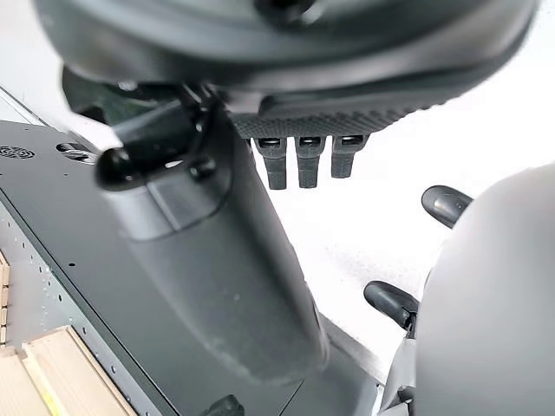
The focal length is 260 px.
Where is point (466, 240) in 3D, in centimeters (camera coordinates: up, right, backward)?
(-1.2, 9.3, -12.9)

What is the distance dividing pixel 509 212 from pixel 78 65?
16.6 cm

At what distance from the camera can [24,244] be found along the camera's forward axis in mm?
528

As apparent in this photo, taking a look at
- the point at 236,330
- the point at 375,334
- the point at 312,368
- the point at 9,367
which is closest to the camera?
the point at 236,330

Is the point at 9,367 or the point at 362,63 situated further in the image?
the point at 9,367

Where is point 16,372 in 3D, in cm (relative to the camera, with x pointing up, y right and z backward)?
(-23.3, -38.8, -37.4)

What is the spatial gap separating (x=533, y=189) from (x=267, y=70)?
0.147m

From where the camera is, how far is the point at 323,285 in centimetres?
64.8

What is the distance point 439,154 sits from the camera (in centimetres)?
51.1

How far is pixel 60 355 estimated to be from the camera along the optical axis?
415 mm

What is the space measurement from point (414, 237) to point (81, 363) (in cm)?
64.3

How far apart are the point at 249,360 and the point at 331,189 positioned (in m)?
0.571

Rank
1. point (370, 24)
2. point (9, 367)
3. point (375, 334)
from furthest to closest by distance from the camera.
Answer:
point (375, 334) → point (9, 367) → point (370, 24)

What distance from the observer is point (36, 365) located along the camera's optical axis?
0.392 m

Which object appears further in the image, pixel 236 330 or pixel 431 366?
pixel 431 366

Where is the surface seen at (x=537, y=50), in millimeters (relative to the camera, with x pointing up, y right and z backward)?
(271, 426, -418)

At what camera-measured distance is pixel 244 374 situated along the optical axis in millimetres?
72

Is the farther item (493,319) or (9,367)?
(9,367)

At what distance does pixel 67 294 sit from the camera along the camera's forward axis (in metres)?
0.452

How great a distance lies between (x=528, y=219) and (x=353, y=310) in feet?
1.815

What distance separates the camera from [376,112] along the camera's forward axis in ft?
0.220

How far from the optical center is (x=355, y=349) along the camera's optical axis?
610 mm

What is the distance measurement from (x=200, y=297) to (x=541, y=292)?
130 mm
